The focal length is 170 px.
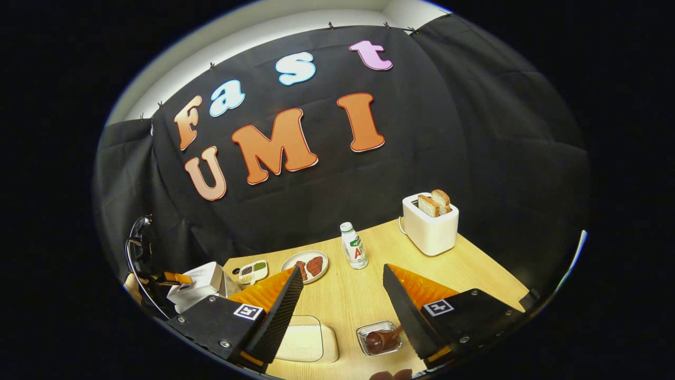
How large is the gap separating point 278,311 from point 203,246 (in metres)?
1.325

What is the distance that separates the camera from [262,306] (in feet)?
0.236

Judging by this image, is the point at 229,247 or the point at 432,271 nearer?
the point at 432,271

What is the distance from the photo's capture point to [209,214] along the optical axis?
82.0 centimetres

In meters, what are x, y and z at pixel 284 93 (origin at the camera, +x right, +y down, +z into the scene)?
(-0.266, -0.528, 0.626)

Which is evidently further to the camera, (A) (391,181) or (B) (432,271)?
(A) (391,181)

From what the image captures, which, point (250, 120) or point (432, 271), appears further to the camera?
point (250, 120)

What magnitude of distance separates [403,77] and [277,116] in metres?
0.673

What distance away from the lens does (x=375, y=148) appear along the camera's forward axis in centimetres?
73.9

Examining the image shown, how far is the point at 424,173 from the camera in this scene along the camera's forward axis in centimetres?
78.6

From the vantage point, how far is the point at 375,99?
2.185 feet

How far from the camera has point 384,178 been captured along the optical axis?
2.581 ft

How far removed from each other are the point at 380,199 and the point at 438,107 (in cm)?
65.3

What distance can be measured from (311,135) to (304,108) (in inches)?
5.99

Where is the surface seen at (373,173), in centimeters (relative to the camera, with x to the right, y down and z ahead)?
(15.1, -10.4, 77.6)

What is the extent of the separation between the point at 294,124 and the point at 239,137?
28.1cm

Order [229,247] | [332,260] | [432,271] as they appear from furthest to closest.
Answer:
[229,247], [332,260], [432,271]

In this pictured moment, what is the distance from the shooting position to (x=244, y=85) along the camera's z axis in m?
0.575

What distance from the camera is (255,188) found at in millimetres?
764

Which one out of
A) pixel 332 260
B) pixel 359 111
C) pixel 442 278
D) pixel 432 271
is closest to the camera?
pixel 442 278

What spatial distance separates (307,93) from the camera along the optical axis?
638 mm

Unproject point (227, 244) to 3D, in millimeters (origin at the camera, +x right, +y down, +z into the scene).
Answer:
(-778, 390, 906)

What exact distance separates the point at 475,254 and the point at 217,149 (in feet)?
3.947
